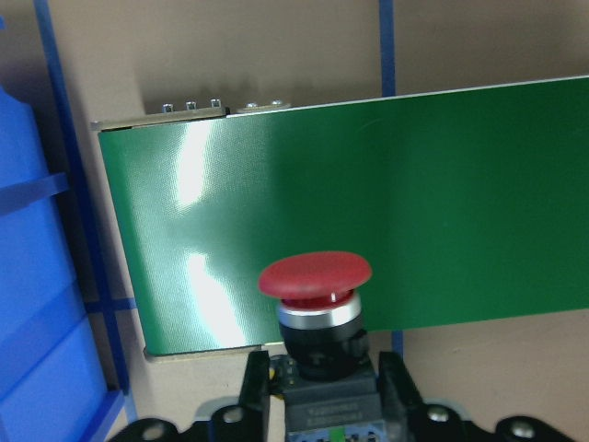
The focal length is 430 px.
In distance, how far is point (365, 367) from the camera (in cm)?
14.0

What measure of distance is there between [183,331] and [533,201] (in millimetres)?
241

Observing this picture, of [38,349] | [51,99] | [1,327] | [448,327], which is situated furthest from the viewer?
[448,327]

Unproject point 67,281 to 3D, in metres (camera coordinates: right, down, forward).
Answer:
(-0.178, 0.045, 0.330)

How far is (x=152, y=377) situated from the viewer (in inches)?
14.67

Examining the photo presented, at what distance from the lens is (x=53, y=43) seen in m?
0.302

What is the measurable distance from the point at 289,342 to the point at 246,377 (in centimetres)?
1.8

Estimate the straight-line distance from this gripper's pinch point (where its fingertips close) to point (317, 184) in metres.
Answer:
0.131

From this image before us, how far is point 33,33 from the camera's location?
0.300 meters

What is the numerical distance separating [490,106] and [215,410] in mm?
228

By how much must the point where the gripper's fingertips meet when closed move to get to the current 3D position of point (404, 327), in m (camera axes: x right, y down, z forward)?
(0.060, 0.013, 0.126)

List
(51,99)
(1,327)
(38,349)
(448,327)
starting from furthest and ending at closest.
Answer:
(448,327), (51,99), (38,349), (1,327)

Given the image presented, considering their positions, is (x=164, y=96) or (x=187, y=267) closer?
(x=187, y=267)

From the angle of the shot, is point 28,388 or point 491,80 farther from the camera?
point 491,80

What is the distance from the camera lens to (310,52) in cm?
30.7

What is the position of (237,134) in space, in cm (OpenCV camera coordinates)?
(-3.5, -5.2, 25.4)

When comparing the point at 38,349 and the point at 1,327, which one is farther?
the point at 38,349

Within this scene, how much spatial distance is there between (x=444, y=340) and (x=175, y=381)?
0.778ft

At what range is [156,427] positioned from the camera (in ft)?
0.341

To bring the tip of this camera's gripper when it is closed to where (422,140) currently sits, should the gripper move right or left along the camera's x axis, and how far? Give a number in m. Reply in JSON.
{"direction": "right", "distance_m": 0.063}

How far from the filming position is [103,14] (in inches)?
11.71

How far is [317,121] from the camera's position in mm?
253

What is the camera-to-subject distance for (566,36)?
30.8 centimetres

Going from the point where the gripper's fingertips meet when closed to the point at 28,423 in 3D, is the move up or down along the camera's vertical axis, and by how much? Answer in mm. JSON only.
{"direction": "down", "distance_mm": 66}

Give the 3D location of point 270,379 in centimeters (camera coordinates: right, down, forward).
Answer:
(-1.0, 5.6, 15.2)

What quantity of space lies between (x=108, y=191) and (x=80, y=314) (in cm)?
10.4

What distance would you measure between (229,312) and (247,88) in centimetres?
16.0
